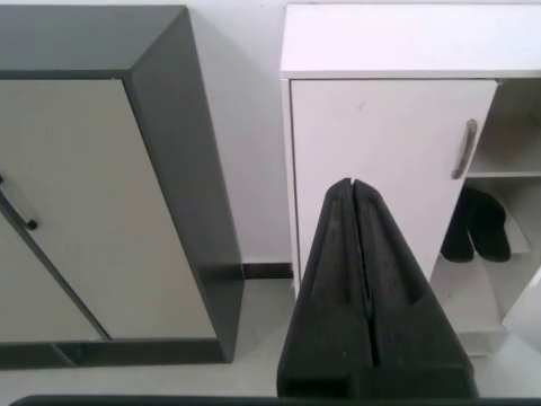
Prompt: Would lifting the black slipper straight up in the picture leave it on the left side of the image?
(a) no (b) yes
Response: (a)

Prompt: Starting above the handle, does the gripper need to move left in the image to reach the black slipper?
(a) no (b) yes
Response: (a)

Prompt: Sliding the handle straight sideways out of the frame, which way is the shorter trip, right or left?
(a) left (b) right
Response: (a)

